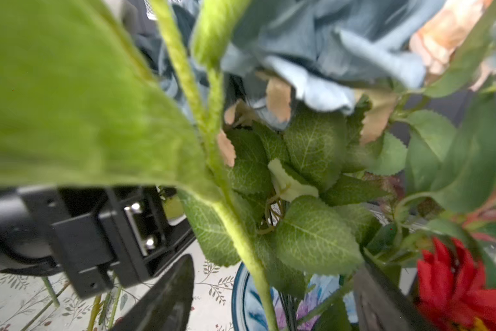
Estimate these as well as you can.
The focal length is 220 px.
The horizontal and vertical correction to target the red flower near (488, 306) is nine centimetres to the right and one centimetre down.
